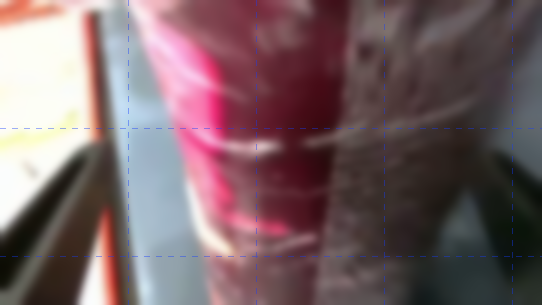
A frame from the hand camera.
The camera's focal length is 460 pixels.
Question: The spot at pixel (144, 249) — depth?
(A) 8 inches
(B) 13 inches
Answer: (A)

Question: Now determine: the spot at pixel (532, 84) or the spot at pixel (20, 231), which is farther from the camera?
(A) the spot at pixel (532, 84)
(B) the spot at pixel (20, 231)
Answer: (A)

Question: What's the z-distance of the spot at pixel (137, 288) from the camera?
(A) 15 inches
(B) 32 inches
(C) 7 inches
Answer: (C)

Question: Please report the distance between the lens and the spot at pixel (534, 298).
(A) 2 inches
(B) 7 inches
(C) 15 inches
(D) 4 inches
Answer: (D)

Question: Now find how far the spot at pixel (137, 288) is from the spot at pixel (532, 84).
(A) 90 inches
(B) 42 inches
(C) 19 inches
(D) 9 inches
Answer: (D)

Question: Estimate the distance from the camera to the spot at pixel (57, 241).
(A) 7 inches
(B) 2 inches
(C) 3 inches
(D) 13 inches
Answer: (C)

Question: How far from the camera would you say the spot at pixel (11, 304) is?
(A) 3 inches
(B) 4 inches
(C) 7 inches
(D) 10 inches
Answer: (A)

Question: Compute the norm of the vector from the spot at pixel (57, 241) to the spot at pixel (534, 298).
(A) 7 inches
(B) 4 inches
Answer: (B)

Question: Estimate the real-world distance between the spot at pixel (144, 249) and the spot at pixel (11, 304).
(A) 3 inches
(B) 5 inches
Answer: (B)

